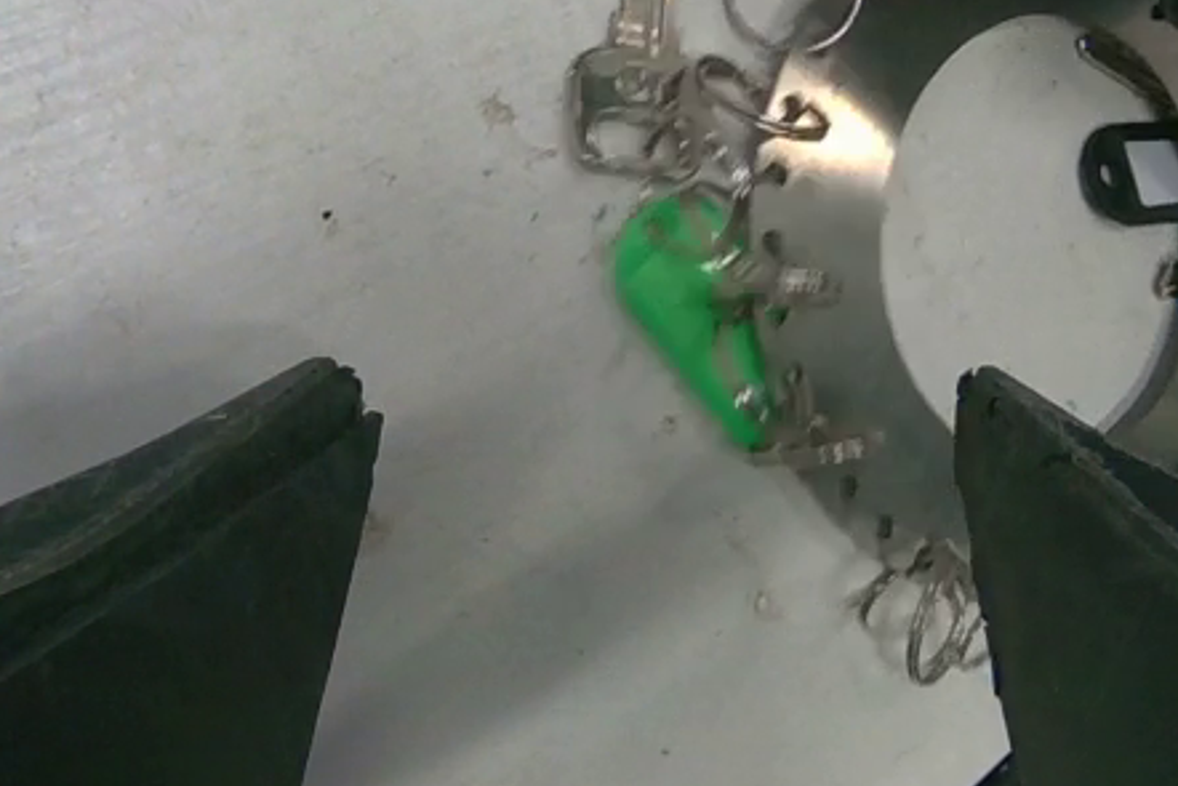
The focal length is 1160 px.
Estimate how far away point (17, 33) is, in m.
0.14
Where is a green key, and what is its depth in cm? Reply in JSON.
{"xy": [664, 265], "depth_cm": 18.6}
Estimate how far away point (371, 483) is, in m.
0.16
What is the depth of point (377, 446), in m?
0.15
